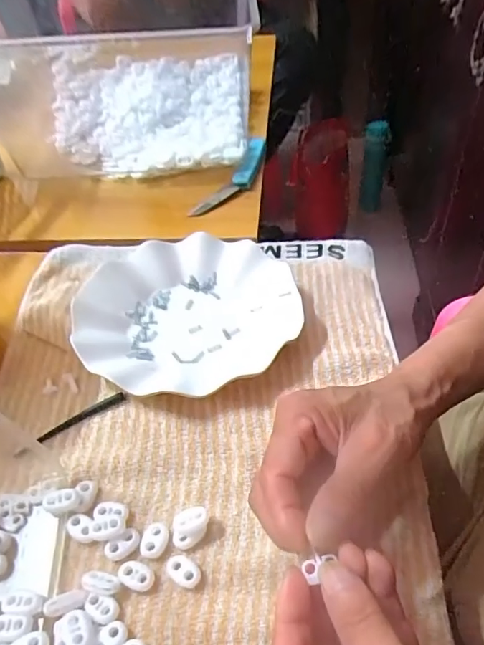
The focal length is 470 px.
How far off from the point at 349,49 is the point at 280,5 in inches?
7.03

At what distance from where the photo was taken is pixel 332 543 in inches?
8.34

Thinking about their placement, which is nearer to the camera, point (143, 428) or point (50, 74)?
point (143, 428)

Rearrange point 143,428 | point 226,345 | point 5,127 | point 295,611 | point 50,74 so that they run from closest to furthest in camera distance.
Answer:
point 295,611 < point 143,428 < point 226,345 < point 5,127 < point 50,74

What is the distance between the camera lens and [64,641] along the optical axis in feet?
0.767

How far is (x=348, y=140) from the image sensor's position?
4.316ft

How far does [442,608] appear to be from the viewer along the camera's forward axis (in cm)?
23.5

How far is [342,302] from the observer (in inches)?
16.84

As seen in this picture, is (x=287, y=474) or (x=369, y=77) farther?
(x=369, y=77)

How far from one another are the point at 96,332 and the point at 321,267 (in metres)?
0.213

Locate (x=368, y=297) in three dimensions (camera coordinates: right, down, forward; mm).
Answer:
(113, -18, 426)

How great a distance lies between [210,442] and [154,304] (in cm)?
15.8

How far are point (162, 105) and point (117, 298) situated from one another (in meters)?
0.367

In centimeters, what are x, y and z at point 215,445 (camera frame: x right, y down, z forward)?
(-1.8, 8.9, 32.8)

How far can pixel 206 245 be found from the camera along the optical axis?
0.475 meters

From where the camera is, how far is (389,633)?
167mm

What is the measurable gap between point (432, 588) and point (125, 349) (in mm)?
288

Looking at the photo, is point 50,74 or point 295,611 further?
point 50,74

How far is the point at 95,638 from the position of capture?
0.784ft

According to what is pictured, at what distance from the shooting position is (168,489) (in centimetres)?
31.0

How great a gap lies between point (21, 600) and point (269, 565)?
14.3cm

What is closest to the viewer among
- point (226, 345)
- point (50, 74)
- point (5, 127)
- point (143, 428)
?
point (143, 428)

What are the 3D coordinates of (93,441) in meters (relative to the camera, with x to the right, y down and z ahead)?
(-0.107, 0.090, 0.344)
